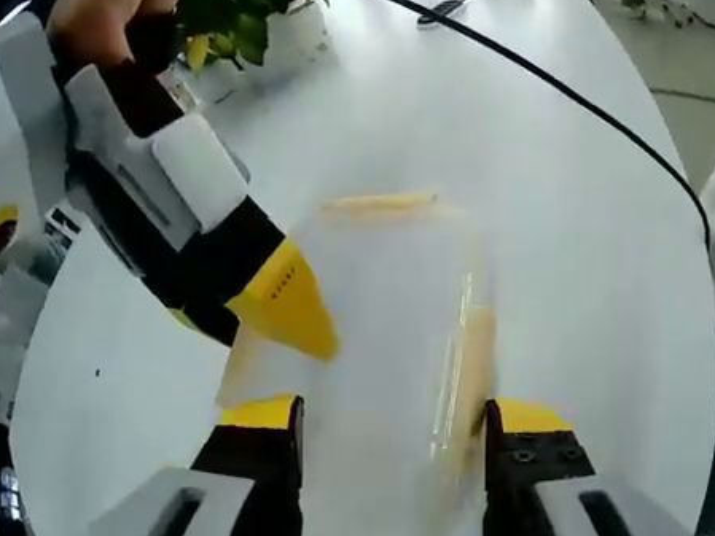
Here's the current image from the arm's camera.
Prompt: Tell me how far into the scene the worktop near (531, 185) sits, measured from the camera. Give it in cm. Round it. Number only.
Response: 23

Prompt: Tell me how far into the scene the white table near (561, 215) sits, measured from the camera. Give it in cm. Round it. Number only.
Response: 20

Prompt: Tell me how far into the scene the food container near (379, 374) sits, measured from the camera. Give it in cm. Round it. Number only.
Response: 21

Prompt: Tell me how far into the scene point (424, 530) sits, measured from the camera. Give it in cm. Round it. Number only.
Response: 14

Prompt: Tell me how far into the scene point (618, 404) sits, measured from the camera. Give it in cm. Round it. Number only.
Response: 13

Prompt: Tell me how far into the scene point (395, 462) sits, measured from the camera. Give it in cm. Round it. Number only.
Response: 17

